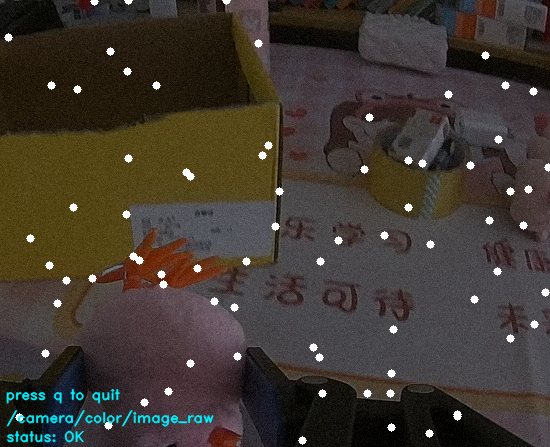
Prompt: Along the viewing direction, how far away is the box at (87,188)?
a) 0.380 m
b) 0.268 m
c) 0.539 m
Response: b) 0.268 m

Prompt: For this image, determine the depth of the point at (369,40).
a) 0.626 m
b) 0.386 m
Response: a) 0.626 m

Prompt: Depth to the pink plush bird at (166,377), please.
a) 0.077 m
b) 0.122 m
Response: b) 0.122 m

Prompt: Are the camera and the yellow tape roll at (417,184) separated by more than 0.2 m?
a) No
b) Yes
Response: b) Yes

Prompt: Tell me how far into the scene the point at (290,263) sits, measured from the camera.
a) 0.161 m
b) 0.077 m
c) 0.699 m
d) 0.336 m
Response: d) 0.336 m

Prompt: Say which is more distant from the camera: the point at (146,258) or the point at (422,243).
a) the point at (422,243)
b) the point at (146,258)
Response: a) the point at (422,243)

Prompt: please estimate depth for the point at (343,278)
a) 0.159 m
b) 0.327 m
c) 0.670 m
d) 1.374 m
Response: b) 0.327 m

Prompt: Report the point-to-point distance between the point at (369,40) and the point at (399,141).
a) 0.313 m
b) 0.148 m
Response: a) 0.313 m

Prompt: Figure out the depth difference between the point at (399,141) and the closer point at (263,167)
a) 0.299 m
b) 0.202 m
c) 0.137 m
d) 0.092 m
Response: d) 0.092 m

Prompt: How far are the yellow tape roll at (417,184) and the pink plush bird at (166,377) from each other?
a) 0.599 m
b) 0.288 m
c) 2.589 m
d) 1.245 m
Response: b) 0.288 m

